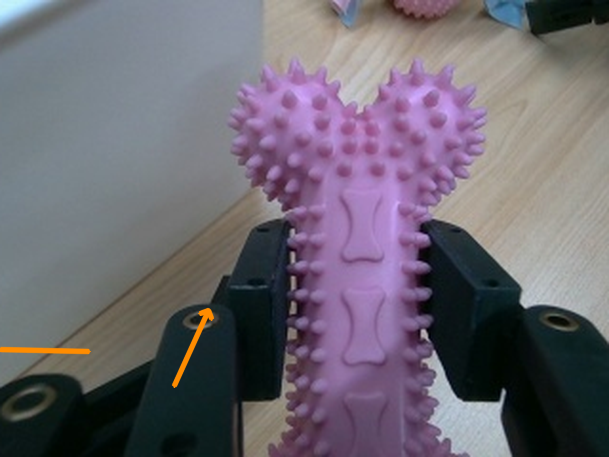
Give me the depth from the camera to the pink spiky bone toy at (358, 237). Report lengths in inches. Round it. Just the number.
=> 3
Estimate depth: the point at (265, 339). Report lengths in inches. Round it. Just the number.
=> 3
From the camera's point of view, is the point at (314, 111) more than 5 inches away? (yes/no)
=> no
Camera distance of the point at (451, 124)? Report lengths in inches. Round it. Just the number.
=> 3
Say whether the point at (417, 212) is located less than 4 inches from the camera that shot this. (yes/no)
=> yes
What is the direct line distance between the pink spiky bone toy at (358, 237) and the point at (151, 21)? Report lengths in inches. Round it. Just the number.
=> 3
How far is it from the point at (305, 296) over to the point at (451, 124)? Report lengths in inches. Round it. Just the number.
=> 2
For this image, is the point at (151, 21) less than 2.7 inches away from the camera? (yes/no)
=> no
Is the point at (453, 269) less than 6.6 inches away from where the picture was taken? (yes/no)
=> yes
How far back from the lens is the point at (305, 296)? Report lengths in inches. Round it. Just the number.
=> 3
